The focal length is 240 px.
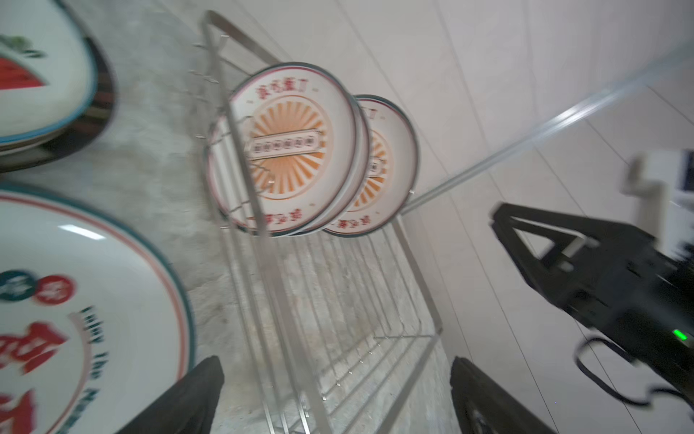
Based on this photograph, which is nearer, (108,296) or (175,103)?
(108,296)

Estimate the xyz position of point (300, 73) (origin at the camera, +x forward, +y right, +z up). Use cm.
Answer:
(26.3, -3.8, 16.1)

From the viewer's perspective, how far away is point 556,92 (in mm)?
637

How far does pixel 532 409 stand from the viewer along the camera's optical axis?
592 mm

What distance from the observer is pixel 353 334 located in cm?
38.9

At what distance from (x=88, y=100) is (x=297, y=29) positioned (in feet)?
1.24

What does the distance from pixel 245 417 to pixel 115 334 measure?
0.13m

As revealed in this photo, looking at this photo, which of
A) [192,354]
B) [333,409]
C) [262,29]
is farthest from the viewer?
[262,29]

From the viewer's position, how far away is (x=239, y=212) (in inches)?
10.30

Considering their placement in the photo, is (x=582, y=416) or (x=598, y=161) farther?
(x=598, y=161)

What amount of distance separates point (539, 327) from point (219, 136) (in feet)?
2.69

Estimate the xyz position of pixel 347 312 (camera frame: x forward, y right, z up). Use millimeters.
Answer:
(400, 20, -125)

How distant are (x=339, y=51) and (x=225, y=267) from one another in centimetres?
45.2

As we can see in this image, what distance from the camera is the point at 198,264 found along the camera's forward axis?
0.25 m

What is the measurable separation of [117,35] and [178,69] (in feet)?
0.21

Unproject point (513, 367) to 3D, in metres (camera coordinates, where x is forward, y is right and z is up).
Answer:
(0.635, 0.471, -0.334)

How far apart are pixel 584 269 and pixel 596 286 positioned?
1.3 centimetres

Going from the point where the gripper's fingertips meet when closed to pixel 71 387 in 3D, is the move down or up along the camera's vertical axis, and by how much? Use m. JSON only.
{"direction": "down", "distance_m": 0.040}

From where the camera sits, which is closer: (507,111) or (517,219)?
(517,219)

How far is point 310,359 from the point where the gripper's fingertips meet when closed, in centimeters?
23.5

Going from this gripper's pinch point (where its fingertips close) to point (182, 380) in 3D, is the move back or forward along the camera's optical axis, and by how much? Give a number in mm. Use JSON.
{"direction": "back", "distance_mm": 18}

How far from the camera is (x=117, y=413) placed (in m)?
0.16

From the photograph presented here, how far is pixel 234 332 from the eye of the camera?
245 millimetres

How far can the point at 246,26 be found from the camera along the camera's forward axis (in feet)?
1.41

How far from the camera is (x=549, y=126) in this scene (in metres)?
0.71

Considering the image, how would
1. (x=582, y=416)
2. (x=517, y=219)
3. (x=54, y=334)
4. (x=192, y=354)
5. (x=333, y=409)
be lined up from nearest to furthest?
(x=54, y=334) < (x=192, y=354) < (x=517, y=219) < (x=333, y=409) < (x=582, y=416)

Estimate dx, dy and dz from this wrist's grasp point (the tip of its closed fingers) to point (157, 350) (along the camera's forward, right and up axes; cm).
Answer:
(9.8, -14.0, -3.7)
